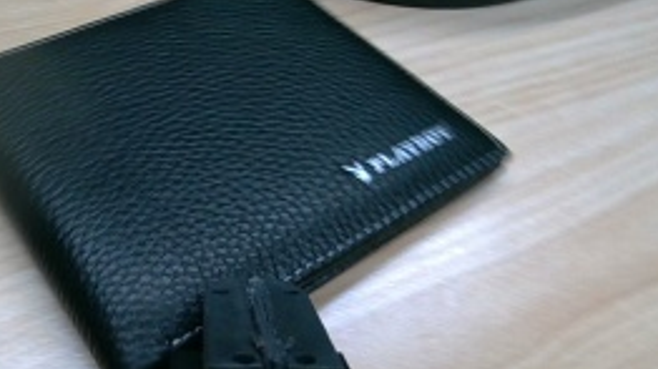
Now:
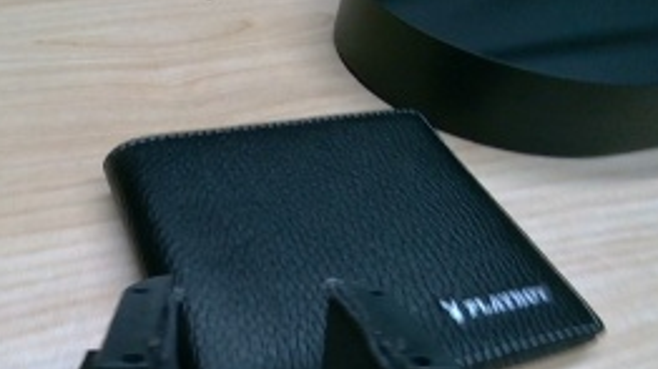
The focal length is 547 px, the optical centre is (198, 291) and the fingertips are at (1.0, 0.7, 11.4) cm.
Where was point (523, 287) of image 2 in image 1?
[423, 130]
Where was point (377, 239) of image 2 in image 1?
[263, 116]
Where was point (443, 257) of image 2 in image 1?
[337, 119]
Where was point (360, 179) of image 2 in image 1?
[229, 55]
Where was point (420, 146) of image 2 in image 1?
[287, 6]
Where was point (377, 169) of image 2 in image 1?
[245, 40]
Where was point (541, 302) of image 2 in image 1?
[444, 140]
